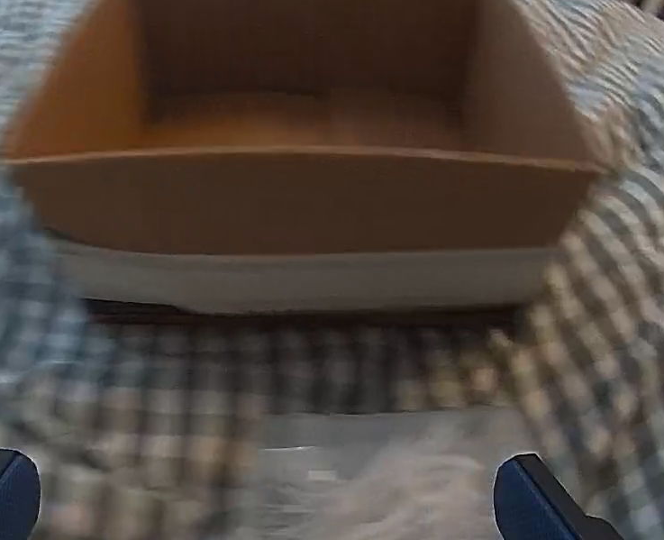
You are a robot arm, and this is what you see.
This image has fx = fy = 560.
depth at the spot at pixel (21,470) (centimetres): 9
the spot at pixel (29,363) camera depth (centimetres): 21
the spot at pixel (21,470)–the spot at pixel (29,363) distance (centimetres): 14
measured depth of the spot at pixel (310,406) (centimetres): 23
